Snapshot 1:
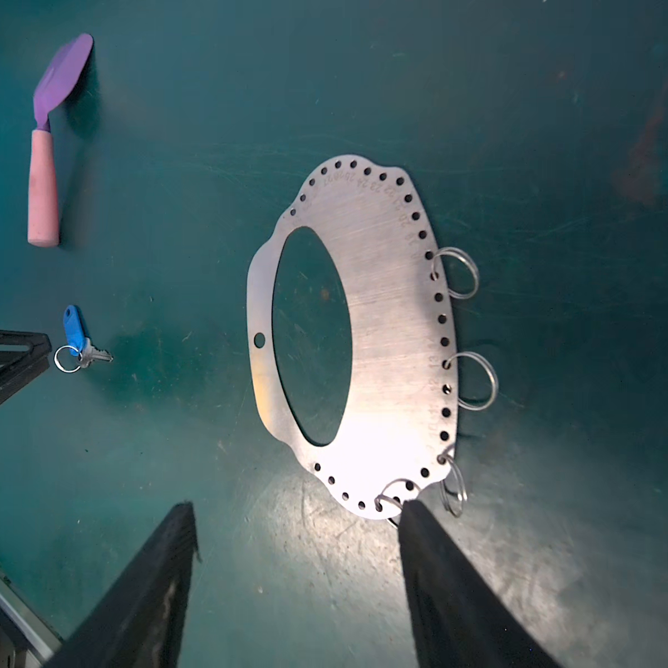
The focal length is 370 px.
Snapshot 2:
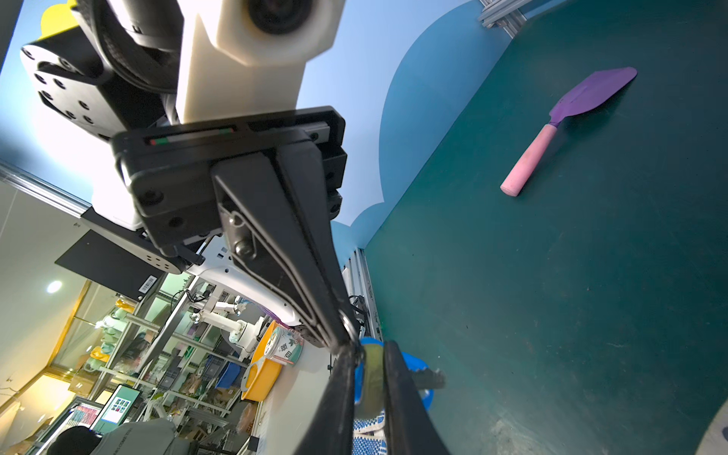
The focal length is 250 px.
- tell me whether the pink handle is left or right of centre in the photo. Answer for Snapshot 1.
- Left.
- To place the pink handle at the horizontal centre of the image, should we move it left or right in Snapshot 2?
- Left.
